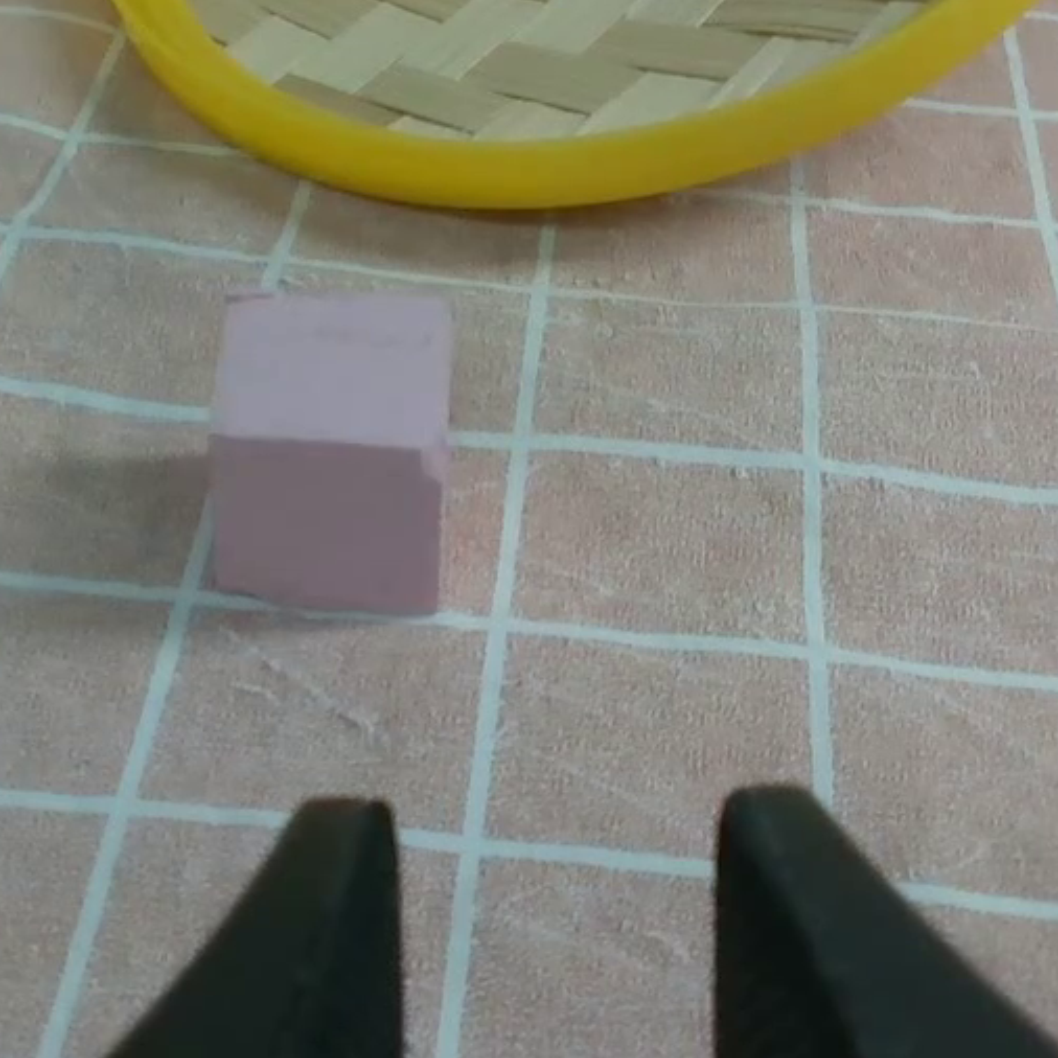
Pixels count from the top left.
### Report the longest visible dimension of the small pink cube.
4.7 cm

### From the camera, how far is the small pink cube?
27.5 cm

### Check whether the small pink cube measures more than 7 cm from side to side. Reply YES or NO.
NO

